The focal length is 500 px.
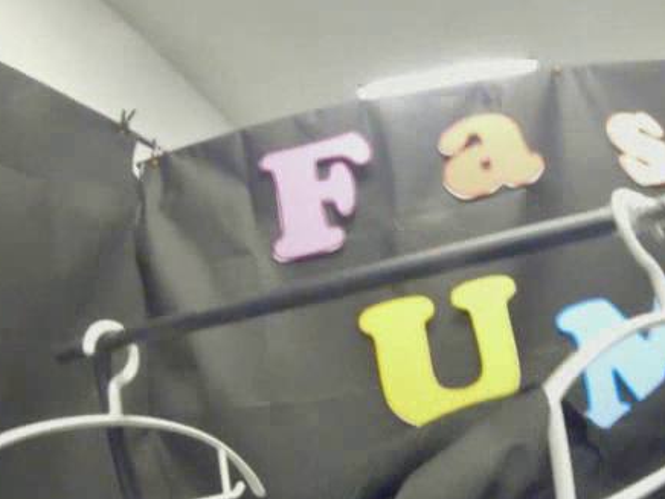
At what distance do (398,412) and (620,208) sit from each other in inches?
28.91

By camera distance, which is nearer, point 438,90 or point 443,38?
point 438,90

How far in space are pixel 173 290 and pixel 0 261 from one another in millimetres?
444

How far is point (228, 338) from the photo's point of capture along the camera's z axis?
3.534ft

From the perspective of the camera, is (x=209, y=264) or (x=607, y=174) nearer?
(x=607, y=174)

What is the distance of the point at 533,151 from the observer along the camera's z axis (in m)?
1.047

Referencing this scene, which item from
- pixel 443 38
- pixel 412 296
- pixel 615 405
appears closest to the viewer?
pixel 615 405

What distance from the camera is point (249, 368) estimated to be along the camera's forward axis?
40.62 inches

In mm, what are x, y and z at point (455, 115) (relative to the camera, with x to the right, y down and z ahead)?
(300, -382, 1143)

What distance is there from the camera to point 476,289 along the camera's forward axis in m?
0.958

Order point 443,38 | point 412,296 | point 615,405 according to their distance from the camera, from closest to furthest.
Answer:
point 615,405
point 412,296
point 443,38

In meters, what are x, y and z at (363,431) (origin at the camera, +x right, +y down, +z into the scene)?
(0.062, 0.408, 0.907)

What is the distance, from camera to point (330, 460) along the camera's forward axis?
0.896 meters

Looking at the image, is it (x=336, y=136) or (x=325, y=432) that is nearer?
(x=325, y=432)

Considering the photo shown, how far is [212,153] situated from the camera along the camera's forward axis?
132.7 centimetres

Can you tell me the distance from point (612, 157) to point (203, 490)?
48.51 inches

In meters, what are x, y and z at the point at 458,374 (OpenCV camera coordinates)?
(0.248, 0.276, 0.905)

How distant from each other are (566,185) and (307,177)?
61.9 cm

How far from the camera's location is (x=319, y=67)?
103.24 inches

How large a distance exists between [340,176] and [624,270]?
69.5cm

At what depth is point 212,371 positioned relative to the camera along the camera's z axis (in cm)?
104.6

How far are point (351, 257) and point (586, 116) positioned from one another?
68.3 cm

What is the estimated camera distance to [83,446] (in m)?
0.823
